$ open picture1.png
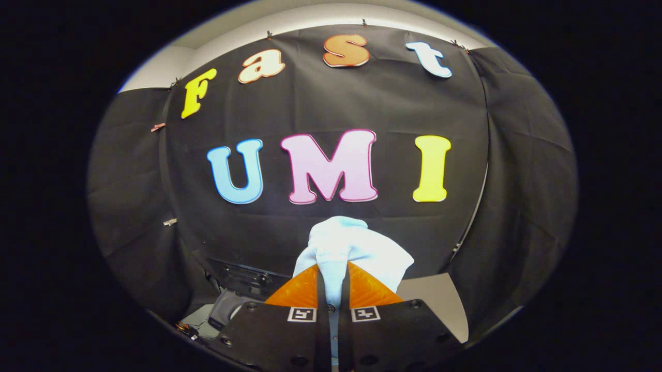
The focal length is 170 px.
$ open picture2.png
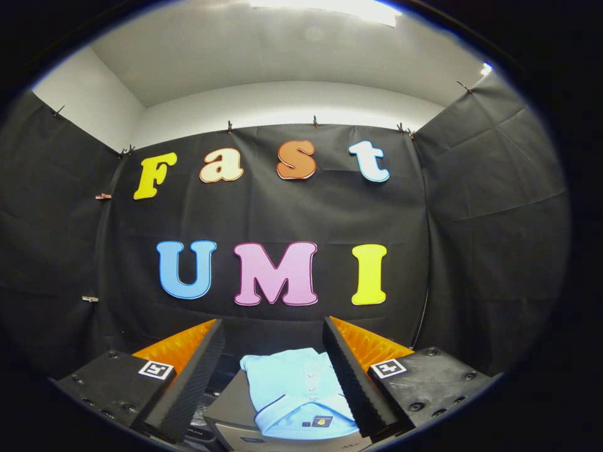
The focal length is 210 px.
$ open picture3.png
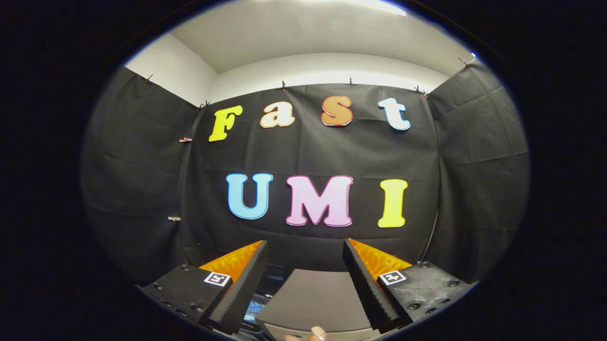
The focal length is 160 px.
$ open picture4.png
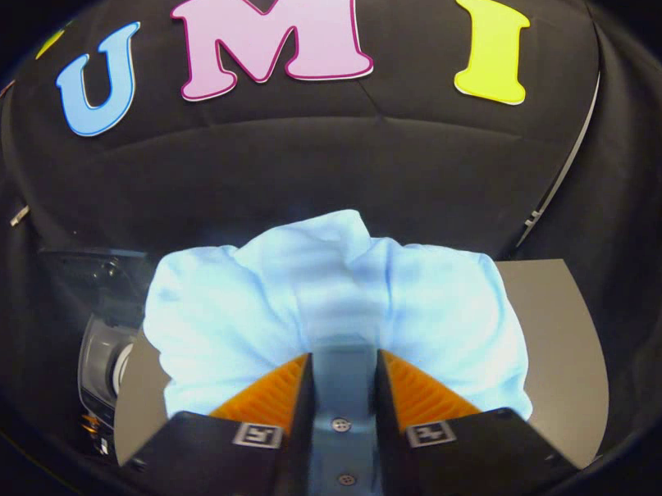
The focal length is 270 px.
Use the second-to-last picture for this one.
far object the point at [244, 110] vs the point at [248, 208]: point at [244, 110]
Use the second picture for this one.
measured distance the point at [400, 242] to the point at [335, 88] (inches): 60.5
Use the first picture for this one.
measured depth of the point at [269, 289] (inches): 16.4
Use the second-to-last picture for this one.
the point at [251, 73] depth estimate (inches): 50.0
